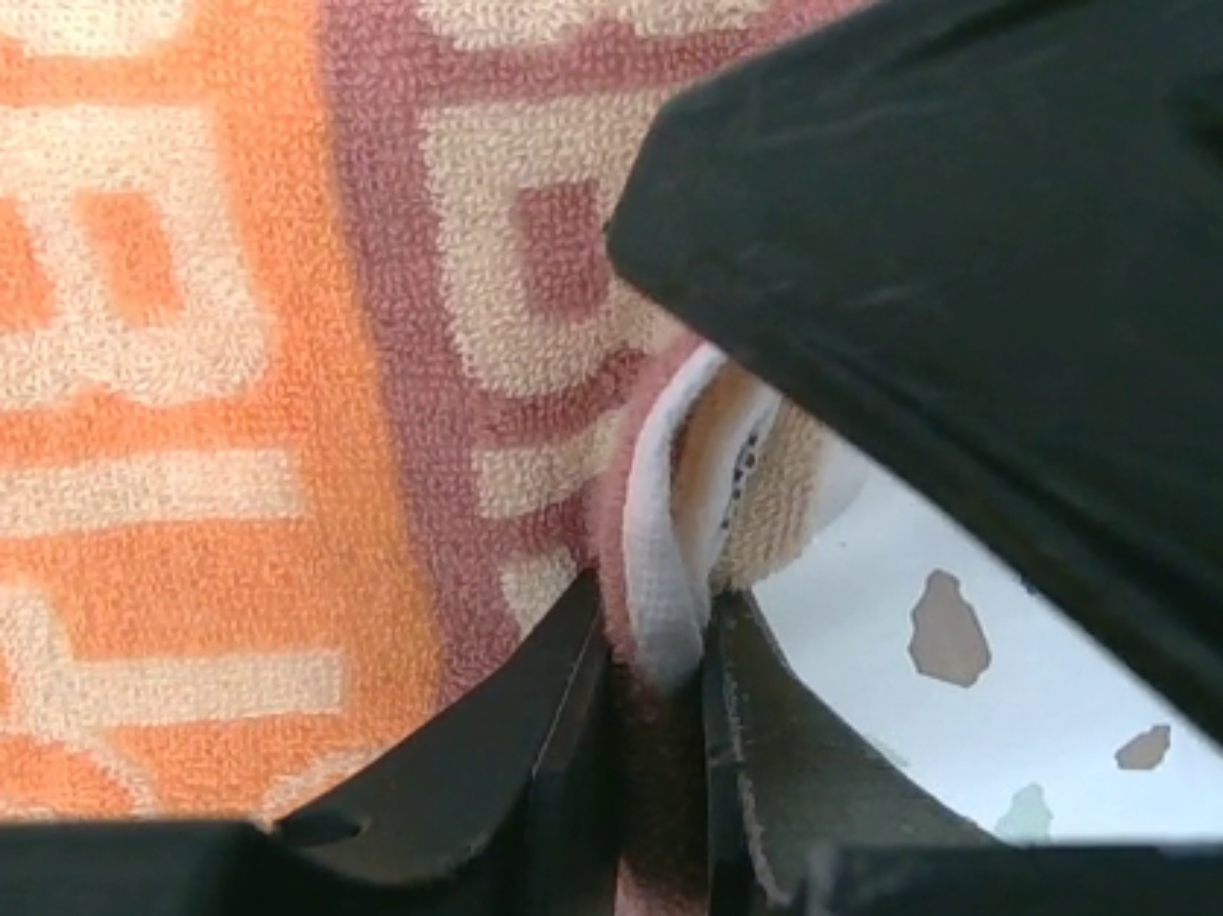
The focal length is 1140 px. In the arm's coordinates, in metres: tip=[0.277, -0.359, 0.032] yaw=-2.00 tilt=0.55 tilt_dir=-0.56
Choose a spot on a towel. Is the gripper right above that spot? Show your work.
Towel: at (223, 381)
Going straight down, the gripper lands at: (663, 595)
Error right in the image: about -0.051 m
Error up in the image: about 0.030 m
Image right, in the arm's axes = (cos(yaw), sin(yaw)) = (cos(-2.00), sin(-2.00)) = (-0.416, -0.909)
Image up, in the arm's axes = (-sin(yaw), cos(yaw)) = (0.909, -0.416)
Move = error right * image right + error up * image up = -0.051 * (-0.416, -0.909) + 0.030 * (0.909, -0.416) = (0.048, 0.034) m
Target = tip + move = (0.277, -0.359) + (0.048, 0.034) = (0.325, -0.325) m
Length of the move = sqrt(0.048^2 + 0.034^2) = 0.059 m
Lined up (within 0.02 m)? 0.059 >= 0.02, so no
